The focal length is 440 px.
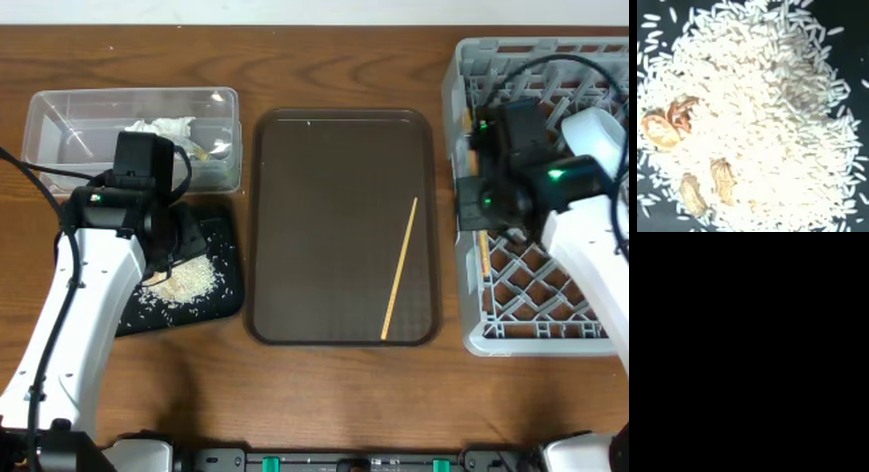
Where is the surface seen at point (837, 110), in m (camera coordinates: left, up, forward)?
(-0.038, 0.002, 0.198)

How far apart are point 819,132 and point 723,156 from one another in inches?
1.76

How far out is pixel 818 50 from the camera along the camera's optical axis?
7.71 inches

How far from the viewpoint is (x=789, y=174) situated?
7.89 inches

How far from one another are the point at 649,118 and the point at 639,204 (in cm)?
4.2

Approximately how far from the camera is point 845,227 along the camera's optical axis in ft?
0.682

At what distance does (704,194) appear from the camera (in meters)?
0.207

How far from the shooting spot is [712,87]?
19.9cm

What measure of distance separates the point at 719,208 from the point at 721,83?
0.192 ft

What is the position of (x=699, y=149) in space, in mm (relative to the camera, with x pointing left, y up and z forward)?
(23, -16, 202)

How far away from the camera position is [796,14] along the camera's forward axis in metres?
0.195

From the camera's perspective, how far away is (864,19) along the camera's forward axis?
0.636ft

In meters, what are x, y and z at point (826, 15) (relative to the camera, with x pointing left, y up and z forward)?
(-0.033, 0.044, 0.195)

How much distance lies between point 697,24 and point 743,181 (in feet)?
0.234

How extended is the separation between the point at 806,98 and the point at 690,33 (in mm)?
57

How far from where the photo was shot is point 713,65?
7.80 inches

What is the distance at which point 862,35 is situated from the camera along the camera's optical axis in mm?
195
